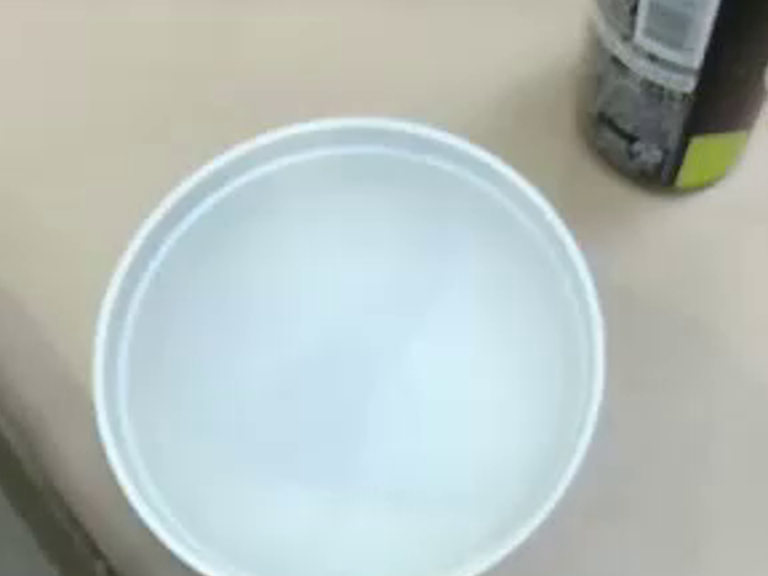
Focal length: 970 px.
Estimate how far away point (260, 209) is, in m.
0.230
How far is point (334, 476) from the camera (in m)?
0.249
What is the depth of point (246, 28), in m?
0.284
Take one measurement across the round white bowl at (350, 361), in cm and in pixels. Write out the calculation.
True size ≈ 11.2 cm
Edge pixels: (94, 365), (604, 365)
Apparent size = 604 - 94 = 510 px
